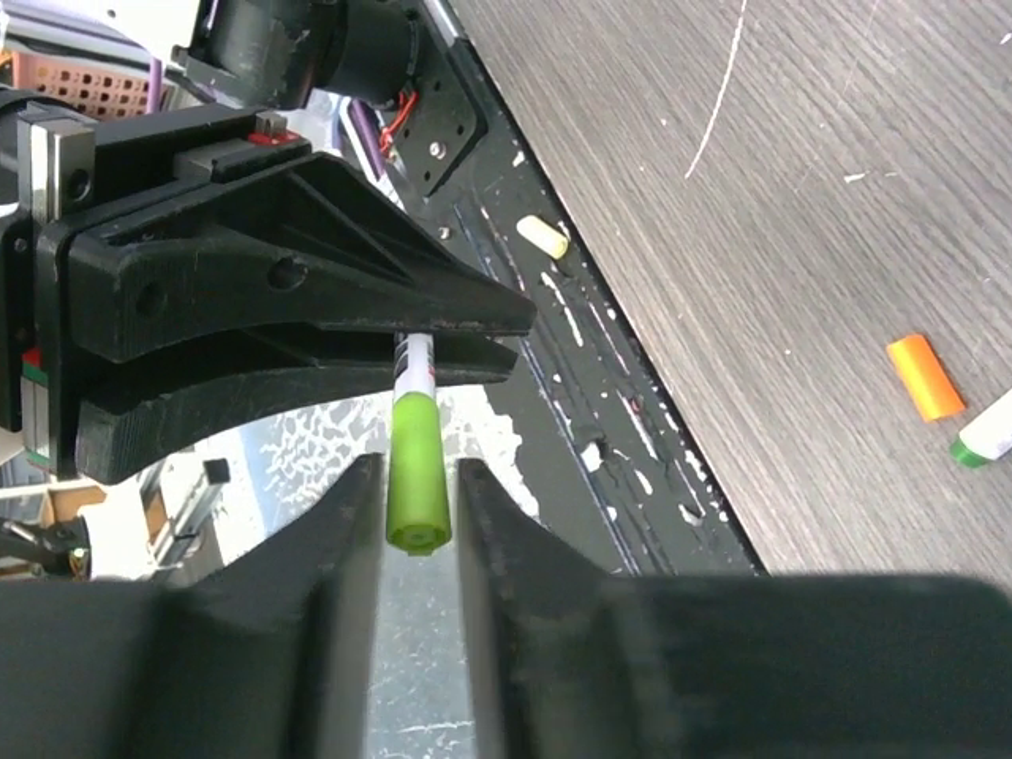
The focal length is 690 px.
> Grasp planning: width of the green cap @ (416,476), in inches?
0.4 in.
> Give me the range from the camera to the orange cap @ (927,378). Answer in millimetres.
239 mm.
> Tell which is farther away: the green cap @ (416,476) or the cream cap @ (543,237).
The cream cap.
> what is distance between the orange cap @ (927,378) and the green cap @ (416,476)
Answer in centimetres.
20.9 cm.
